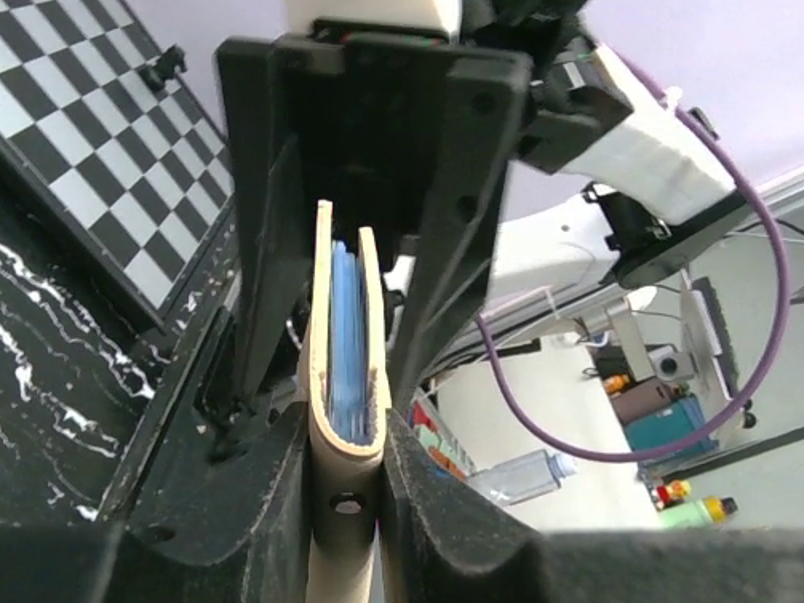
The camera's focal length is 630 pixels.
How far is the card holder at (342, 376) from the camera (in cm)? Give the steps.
True size ≈ 1.4 cm
Opposite edges: (311, 435), (386, 434)
Size in pixels = √((386 - 311)² + (435 - 434)²) = 75 px
Distance = focal length · true size / size in pixels = 630 · 1.4 / 75 = 11.8 cm
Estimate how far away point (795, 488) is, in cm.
245.8
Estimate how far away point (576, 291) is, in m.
0.79
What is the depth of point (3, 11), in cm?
43.6
